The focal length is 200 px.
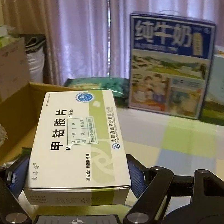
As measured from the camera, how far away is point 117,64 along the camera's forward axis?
1.58m

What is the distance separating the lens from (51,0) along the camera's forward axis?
1.37 metres

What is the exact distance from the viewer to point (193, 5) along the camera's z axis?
120.6 centimetres

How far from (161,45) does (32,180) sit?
0.48 metres

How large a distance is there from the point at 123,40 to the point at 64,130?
1.43 meters

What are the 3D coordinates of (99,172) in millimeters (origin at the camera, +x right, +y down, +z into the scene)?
(-7, 37, 122)

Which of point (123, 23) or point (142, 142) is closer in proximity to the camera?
point (142, 142)

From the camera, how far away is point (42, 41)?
148.3 centimetres

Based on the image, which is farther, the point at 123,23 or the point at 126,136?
the point at 123,23

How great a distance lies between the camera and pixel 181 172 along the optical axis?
0.43 m

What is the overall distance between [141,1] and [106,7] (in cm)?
25.3

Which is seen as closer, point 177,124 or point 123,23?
point 177,124

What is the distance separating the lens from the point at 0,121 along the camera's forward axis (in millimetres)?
402

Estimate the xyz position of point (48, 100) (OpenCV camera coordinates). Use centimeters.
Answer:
(-5.6, -1.0, 17.8)

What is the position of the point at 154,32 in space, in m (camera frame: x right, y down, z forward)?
(0.112, -0.197, 0.490)

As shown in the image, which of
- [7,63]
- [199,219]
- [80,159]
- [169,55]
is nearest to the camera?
[199,219]

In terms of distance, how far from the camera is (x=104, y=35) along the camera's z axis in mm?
1491

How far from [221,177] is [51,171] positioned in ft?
1.39

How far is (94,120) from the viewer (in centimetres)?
16.0

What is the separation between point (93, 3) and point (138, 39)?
1074mm

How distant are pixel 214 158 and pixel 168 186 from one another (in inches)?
17.70

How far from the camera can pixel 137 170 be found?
11.7 cm

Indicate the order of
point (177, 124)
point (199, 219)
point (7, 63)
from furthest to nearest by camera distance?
point (7, 63)
point (177, 124)
point (199, 219)
